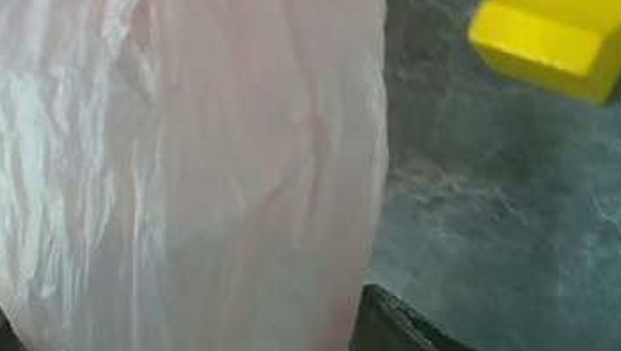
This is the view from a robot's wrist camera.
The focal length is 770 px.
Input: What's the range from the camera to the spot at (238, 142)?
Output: 12.5 cm
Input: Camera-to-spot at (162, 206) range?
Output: 11.8 cm
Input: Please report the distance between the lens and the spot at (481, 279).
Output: 17.7 cm
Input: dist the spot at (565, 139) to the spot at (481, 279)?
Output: 3.5 cm
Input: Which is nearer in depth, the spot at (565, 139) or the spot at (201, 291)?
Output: the spot at (201, 291)
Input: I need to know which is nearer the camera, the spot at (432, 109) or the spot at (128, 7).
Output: the spot at (128, 7)
